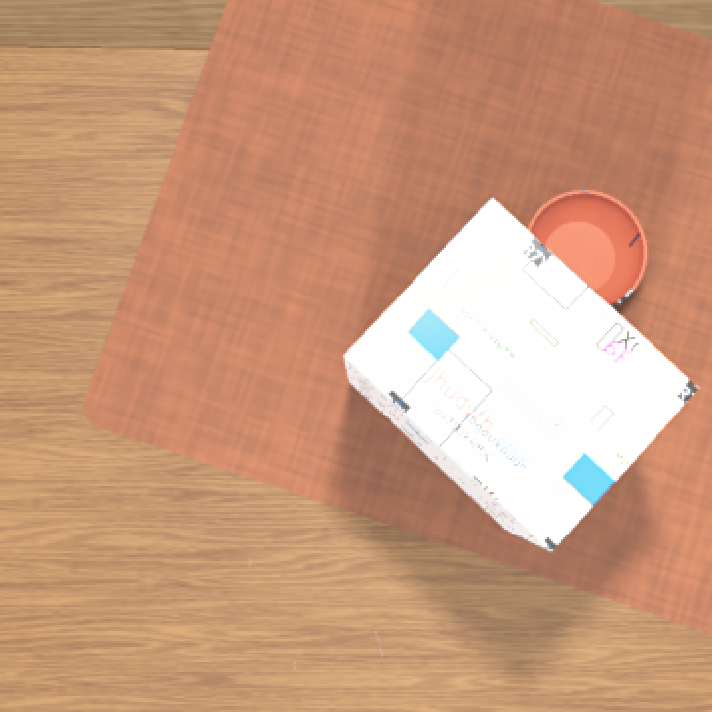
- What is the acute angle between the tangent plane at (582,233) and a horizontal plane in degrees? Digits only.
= 2
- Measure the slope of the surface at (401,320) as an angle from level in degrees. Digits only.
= 0
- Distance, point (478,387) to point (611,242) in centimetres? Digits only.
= 30
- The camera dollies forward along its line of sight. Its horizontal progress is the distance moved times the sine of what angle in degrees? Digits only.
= 4
